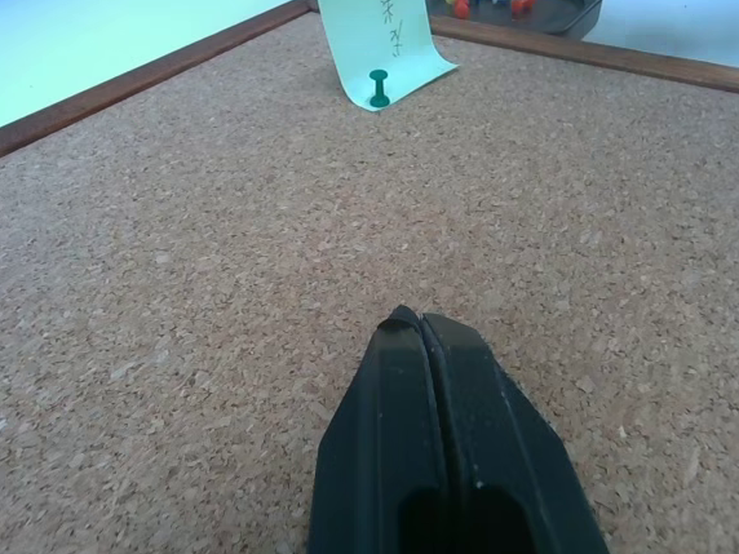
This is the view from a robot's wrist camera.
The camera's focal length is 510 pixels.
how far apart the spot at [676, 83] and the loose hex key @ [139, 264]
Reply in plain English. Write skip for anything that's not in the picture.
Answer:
skip
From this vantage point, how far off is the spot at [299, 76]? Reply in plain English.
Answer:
The range from the camera to the spot at [299, 76] is 21.6 cm.
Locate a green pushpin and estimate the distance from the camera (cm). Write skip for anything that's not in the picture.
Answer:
[379, 87], 19.1 cm
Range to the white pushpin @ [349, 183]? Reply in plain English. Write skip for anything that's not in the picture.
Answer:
skip
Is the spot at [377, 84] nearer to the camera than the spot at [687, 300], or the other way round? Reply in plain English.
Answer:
Out of the spot at [687, 300] and the spot at [377, 84], closest to the camera is the spot at [687, 300].
